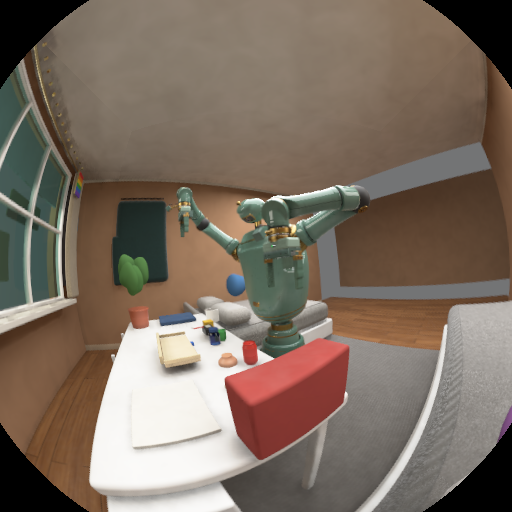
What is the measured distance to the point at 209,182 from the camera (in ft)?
9.848

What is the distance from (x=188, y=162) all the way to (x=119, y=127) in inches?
45.38

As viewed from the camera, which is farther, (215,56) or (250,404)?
(215,56)

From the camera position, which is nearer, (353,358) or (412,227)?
(353,358)

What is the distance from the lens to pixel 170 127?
4.869 feet

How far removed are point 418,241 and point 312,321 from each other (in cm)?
441.2

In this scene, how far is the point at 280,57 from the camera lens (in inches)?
31.64

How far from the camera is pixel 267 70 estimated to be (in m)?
0.944

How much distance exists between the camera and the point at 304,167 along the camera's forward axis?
2736mm

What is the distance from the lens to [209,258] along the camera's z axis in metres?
2.895

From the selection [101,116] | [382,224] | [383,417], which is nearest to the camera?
[383,417]

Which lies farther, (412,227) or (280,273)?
(412,227)

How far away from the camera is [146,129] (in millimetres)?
1396

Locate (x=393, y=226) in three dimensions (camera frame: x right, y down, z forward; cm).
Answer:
(412.7, -88.5, 441.1)

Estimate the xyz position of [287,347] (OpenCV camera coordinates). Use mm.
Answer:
(163, 472, 862)

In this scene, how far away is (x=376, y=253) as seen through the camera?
4978 millimetres

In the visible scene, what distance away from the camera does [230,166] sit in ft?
8.401

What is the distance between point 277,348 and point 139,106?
2215 millimetres

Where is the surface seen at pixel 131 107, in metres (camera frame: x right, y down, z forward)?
(-1.153, -1.375, 1.025)

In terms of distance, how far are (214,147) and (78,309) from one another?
2.970 meters

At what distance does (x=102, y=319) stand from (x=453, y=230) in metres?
7.593

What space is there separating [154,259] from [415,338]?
3.580m

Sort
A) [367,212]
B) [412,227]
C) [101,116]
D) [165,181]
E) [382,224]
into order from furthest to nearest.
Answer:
[367,212] → [382,224] → [412,227] → [165,181] → [101,116]
